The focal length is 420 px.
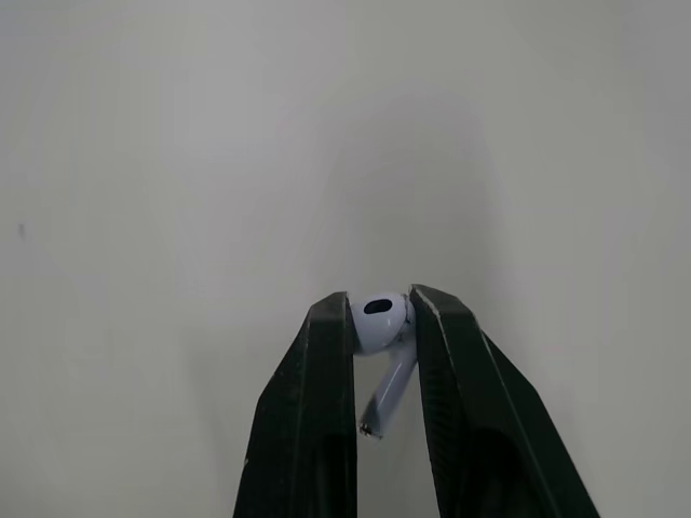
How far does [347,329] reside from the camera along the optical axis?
0.247ft

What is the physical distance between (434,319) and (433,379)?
0.037ft

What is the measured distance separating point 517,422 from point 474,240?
74 mm

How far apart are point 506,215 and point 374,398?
0.071 meters

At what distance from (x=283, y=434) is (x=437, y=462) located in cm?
3.0

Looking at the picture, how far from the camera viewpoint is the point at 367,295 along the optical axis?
0.400ft

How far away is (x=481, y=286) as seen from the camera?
5.03 inches

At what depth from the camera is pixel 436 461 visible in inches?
2.96

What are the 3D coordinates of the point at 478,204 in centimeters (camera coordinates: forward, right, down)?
(12.8, 4.0, -1.8)

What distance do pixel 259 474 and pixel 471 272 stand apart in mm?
90

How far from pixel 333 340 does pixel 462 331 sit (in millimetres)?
23

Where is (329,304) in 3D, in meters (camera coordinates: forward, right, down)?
(0.083, -0.004, 0.008)

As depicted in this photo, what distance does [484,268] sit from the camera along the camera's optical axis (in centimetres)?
12.8

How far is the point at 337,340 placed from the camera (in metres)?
0.073

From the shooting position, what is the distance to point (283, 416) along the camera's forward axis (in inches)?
2.54

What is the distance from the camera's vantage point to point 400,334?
0.092m

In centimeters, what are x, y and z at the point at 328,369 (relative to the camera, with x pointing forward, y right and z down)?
(6.9, -0.3, 1.7)

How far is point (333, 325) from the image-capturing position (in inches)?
2.99
